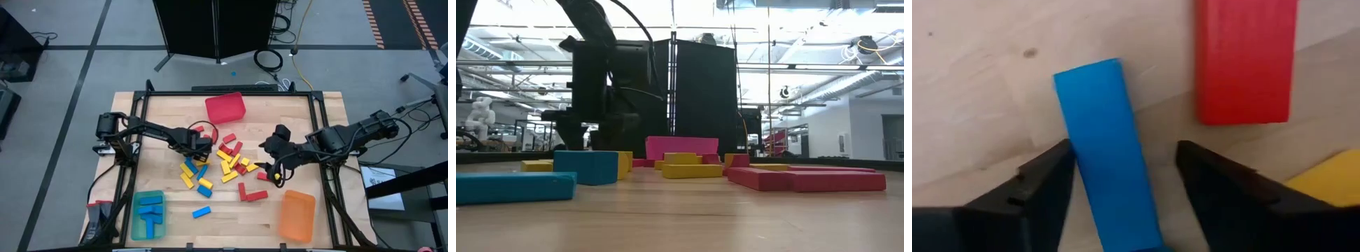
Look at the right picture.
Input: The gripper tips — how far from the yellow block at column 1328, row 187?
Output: 7.2 cm
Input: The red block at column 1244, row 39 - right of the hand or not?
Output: yes
